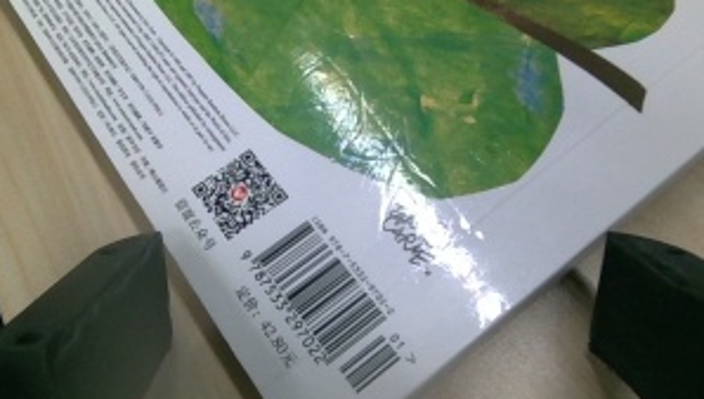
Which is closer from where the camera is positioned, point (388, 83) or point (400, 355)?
point (400, 355)

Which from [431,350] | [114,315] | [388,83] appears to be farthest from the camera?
[388,83]

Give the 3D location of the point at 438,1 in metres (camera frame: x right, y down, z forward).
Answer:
(0.021, -0.047, 0.126)

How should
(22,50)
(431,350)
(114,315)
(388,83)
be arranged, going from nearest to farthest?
(114,315) < (431,350) < (388,83) < (22,50)

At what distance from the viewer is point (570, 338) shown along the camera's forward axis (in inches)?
4.00

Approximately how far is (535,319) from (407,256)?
0.029m

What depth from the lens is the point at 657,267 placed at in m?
0.076

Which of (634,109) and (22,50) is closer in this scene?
(634,109)

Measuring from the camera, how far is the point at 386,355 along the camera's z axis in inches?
3.72

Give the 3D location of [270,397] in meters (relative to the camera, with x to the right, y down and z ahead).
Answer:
(-0.015, 0.037, 0.093)

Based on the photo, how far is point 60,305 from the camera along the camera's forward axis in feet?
0.214

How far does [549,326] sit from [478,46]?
0.211 feet

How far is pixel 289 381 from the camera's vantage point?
9.4 centimetres

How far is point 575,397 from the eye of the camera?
0.316 feet

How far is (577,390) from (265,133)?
8.3 centimetres

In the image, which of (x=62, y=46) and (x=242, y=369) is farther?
(x=62, y=46)

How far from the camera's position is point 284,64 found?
12.3 cm

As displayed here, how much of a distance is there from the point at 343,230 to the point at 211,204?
0.097 ft

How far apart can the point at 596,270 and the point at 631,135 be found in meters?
0.029

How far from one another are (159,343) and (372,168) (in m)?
0.055

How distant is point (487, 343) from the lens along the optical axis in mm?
102

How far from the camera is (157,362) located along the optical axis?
9.7 centimetres

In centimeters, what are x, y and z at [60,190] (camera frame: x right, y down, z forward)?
(-7.1, -0.2, 12.3)
